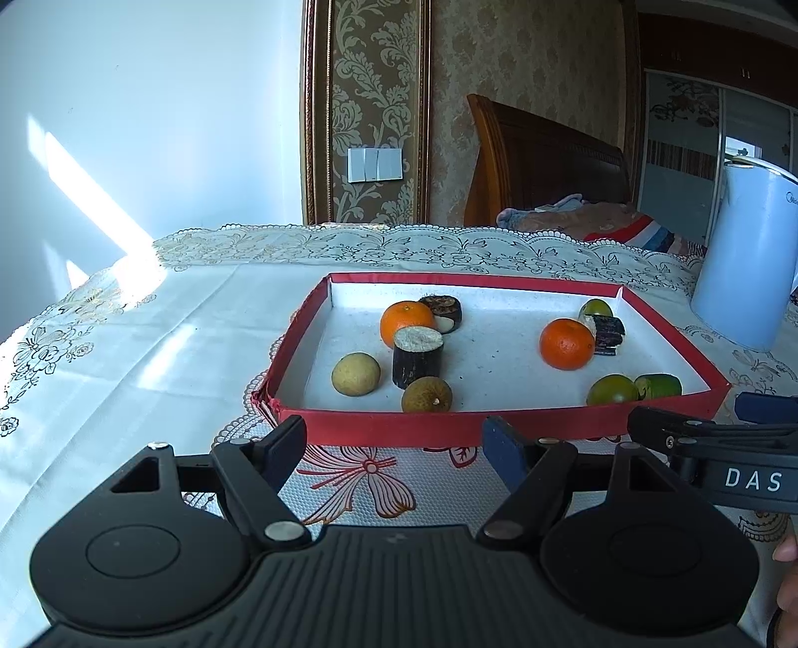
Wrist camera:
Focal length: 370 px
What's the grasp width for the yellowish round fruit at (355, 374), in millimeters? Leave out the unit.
32
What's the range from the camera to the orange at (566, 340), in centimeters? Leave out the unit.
25.9
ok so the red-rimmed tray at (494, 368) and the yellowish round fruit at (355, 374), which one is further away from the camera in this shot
red-rimmed tray
